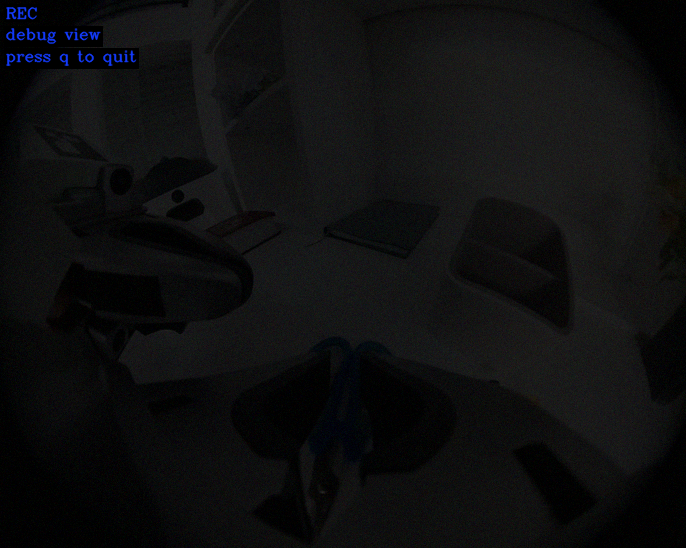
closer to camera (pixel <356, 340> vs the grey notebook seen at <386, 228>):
Pixel <356, 340>.
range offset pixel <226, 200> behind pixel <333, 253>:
15.9 inches.
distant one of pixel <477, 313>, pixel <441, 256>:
Pixel <441, 256>.
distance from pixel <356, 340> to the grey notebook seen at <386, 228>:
7.5 inches.
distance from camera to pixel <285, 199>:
18.5 inches.
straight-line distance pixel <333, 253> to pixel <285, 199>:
14.0 inches.
